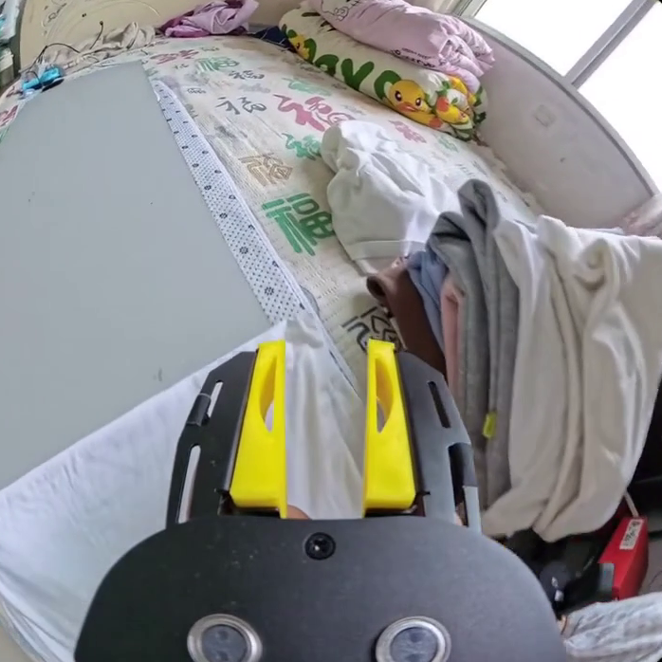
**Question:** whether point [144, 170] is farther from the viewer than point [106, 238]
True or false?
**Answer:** True

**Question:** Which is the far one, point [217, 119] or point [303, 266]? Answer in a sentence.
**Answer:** Point [217, 119] lies farther out.

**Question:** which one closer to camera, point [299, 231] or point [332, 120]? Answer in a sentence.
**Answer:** It's point [299, 231].

